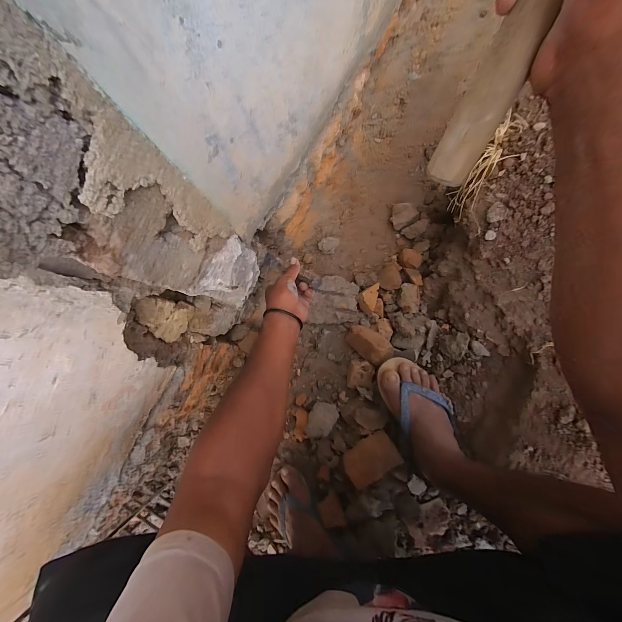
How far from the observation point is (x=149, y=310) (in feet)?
1.289

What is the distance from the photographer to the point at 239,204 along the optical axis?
1.385 feet

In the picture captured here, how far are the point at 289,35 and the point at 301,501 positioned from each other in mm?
796

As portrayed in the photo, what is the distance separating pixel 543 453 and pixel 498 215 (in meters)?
0.400

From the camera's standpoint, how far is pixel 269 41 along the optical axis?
312 mm

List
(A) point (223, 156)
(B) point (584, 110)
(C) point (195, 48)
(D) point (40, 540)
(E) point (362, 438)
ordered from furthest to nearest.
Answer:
(E) point (362, 438), (D) point (40, 540), (A) point (223, 156), (C) point (195, 48), (B) point (584, 110)

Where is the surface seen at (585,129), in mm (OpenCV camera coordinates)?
(154, -102, 159)

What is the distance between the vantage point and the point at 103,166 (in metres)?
0.170

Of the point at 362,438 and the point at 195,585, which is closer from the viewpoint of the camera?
the point at 195,585

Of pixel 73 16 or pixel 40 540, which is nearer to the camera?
pixel 73 16

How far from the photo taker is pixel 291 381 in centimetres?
70.6

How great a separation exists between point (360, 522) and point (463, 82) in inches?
44.25

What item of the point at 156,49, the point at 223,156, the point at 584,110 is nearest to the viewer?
the point at 584,110

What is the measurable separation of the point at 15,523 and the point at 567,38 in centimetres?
64.3

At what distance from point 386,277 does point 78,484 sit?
66.5 cm

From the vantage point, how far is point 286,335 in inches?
17.07

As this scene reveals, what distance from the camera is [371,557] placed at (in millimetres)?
568

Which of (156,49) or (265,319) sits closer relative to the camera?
(156,49)

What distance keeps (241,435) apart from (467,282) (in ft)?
1.646

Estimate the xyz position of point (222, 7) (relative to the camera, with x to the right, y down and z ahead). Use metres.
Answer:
(-0.075, -0.258, 0.241)

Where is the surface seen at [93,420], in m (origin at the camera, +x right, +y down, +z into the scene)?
(-0.284, 0.143, 0.371)

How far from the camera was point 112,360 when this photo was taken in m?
0.345

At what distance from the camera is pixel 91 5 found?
168 millimetres
